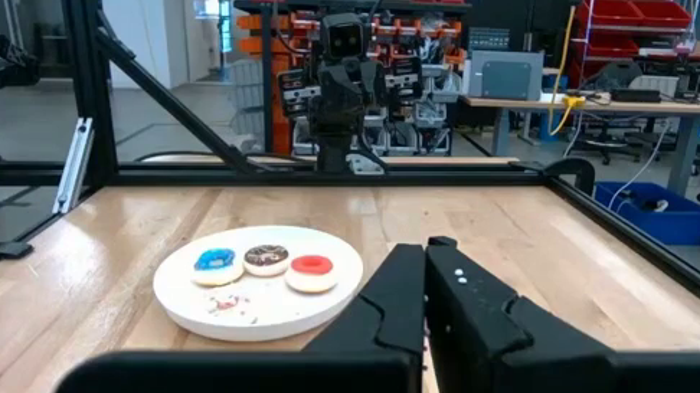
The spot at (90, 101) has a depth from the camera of 672 mm.
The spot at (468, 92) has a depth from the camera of 2124 mm.
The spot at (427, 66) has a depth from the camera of 2051 mm.
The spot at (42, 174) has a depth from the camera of 723 mm.
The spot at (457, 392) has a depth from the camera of 77 mm.
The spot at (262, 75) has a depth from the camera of 2433 mm.
